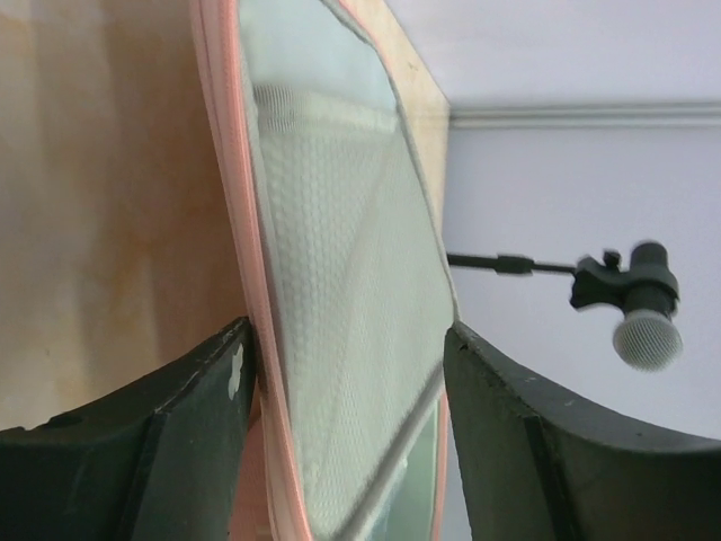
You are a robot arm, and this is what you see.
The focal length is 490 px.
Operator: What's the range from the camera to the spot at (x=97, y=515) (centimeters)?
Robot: 6cm
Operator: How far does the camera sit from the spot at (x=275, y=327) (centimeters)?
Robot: 14cm
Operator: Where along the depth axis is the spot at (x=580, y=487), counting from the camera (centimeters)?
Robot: 6cm
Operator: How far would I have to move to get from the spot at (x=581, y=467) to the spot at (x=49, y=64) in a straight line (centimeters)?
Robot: 16cm
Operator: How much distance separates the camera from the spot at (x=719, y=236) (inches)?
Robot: 31in
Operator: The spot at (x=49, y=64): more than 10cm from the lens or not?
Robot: yes
